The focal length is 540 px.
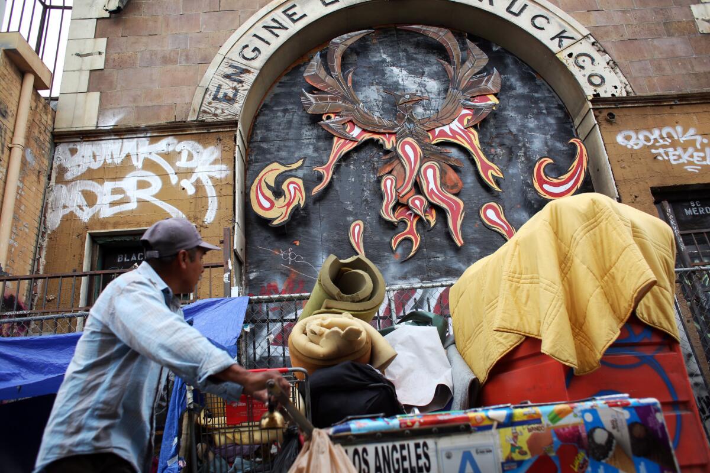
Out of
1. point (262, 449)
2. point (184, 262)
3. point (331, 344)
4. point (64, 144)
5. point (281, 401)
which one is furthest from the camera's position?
point (64, 144)

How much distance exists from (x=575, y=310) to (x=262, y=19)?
26.3 feet

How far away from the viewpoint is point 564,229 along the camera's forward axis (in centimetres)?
349

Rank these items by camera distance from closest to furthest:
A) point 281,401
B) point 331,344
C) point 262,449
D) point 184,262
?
point 281,401 < point 184,262 < point 262,449 < point 331,344

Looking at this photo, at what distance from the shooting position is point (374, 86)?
966 centimetres

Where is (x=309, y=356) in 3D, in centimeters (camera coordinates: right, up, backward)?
(-35, -90, -408)

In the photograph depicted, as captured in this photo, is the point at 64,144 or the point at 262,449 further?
the point at 64,144

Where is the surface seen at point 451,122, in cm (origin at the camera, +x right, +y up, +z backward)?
(166, 196, -930)

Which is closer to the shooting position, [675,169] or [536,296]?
[536,296]

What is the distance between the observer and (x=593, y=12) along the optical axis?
32.2 ft

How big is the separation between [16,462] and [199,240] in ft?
12.0

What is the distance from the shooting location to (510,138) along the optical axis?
938 centimetres

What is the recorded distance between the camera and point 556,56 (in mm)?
9422

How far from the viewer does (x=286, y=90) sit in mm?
9711

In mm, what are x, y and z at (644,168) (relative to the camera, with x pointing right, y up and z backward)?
(4647, 1089, -8688)

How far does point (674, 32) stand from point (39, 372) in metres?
11.0

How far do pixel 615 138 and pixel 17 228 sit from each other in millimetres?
9258

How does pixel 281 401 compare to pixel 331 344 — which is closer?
pixel 281 401

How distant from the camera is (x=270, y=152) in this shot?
30.1ft

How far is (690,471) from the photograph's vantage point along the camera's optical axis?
305cm

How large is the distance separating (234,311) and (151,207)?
3.29 meters

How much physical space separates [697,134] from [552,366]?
7.57 m

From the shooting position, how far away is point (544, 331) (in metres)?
3.30
